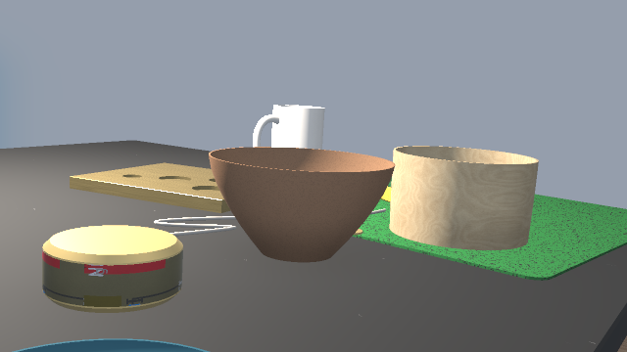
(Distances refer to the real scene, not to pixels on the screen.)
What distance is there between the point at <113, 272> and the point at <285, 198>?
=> 0.14 meters
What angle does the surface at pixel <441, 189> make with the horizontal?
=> 89 degrees
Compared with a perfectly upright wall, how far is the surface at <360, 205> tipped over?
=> 27 degrees
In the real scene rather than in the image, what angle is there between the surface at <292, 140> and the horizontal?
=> 90 degrees
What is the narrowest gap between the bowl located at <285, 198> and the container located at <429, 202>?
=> 0.04 meters
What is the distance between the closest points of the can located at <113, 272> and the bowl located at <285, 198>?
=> 0.07 meters
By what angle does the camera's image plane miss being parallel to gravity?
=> 8 degrees
